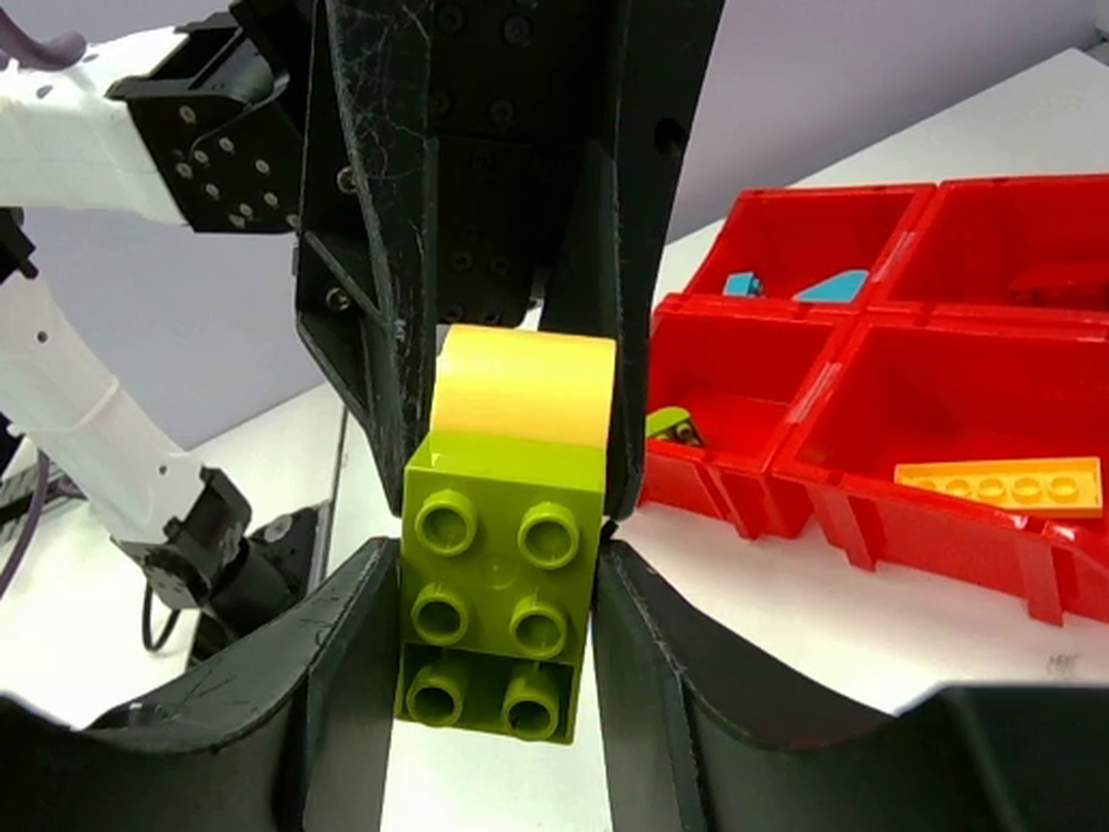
the lime green lego at (499, 512)_width: 31 millimeters.
the yellow lego at (1064, 486) observed depth: 423 millimeters.
the lime green lego at (499, 512) end-to-end length: 52 millimeters.
range to the red four-compartment tray: 419 millimeters.
estimated 3D distance, the red four-compartment tray at (1015, 325) to the lime green lego at (499, 512): 391 millimeters.
